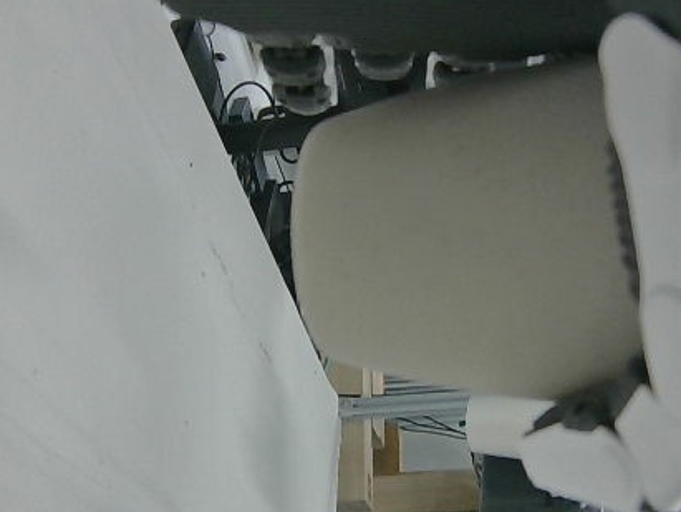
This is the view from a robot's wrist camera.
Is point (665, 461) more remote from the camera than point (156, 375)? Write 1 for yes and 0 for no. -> 0
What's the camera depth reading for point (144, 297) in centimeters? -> 59.0 centimeters.
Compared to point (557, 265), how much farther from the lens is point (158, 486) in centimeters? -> 48.3 centimeters.
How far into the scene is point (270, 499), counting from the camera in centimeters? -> 89.1 centimeters.
